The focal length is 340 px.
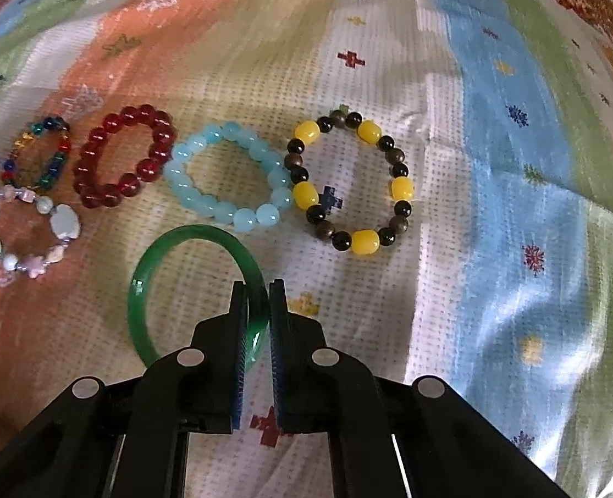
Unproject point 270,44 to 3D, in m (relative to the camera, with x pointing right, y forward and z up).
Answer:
(-0.023, 0.216, 0.151)

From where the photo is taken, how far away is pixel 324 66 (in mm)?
208

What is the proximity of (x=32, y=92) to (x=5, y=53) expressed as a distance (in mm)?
117

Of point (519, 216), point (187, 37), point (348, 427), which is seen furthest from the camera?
point (187, 37)

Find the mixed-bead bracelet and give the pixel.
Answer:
(38, 154)

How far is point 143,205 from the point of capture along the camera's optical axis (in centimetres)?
16.9

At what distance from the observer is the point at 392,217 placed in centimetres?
17.3

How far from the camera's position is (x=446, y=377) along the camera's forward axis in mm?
153

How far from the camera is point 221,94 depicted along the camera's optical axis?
19.6 cm

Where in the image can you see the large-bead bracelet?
(125, 162)

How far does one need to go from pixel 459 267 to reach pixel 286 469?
0.133 metres

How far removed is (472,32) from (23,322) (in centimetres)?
42.3

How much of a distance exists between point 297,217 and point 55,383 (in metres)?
0.158

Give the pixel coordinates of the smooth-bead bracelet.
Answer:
(230,183)

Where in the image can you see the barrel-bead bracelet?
[353,186]

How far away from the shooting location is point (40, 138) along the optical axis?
0.178m

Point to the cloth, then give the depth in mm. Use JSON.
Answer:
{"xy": [512, 84], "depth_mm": 228}

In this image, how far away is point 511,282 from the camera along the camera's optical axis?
0.569 ft

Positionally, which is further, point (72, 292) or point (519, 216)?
point (519, 216)

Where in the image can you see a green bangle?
(166,260)

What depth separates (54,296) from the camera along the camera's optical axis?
14.6 cm

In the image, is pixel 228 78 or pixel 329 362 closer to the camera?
pixel 329 362

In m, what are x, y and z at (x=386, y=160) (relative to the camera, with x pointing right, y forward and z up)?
(0.047, 0.188, 0.050)
